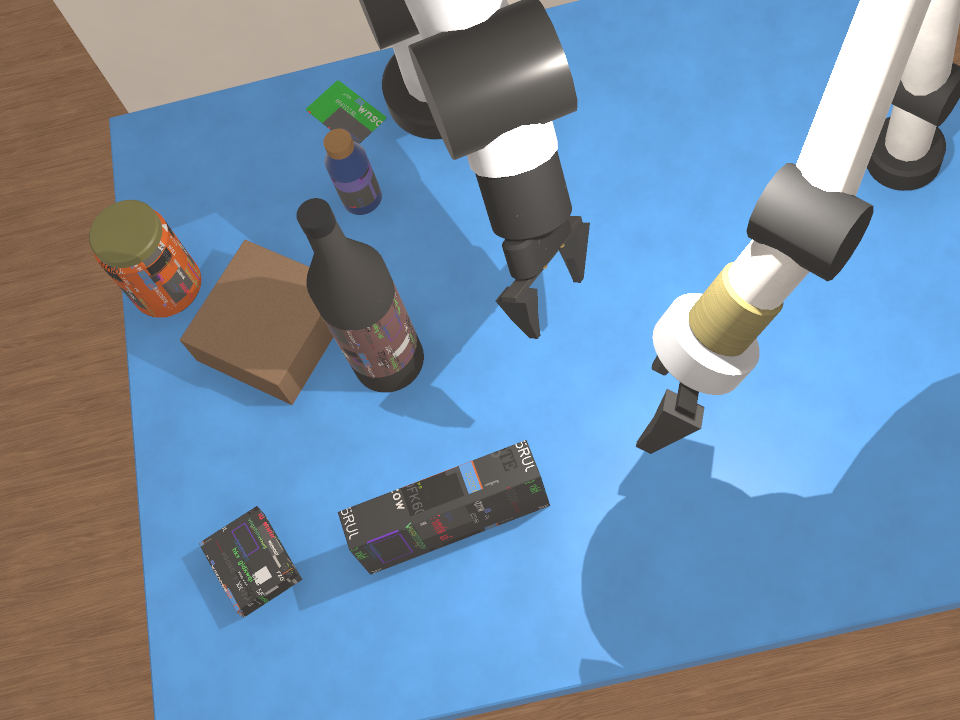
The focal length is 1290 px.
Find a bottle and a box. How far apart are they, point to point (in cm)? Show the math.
Bottle: at (359, 303), depth ≈ 117.4 cm
Box: at (250, 561), depth ≈ 126.4 cm
Gap in the image plane ≈ 27.4 cm
Depth gap = 126.4 − 117.4 = 9.0 cm
Straight-line distance = √(gap in the image plane² + depth gap²) = √(27.4² + 9.0²) = 28.8 cm
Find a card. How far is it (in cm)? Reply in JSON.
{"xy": [346, 112], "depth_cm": 150.2}
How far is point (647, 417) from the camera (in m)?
1.29
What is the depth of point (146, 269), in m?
1.33
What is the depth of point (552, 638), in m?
1.22
